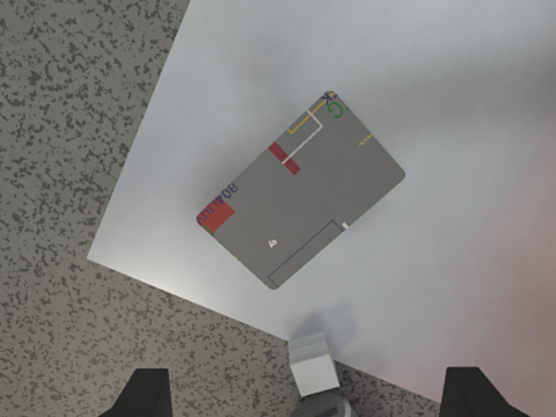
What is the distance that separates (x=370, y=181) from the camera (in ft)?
0.660

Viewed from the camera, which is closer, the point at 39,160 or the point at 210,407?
the point at 39,160

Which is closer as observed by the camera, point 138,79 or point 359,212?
point 138,79

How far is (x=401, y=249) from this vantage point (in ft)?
0.701

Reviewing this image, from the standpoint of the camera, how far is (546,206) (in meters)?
0.209

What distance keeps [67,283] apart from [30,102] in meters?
0.086

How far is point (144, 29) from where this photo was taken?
0.179 metres

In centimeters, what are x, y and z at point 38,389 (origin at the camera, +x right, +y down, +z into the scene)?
(-12.7, 9.6, 23.4)

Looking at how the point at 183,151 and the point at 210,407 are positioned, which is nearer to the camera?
the point at 183,151

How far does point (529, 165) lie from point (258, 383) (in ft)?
0.573

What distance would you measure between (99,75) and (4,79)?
0.129 feet

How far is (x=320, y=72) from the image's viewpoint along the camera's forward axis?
186 millimetres

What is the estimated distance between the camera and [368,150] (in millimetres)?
197

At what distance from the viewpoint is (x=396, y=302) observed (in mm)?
223

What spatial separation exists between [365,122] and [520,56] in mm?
71

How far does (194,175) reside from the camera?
0.199 m

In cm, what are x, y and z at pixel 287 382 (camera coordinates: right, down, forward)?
(0.5, 9.4, 23.7)
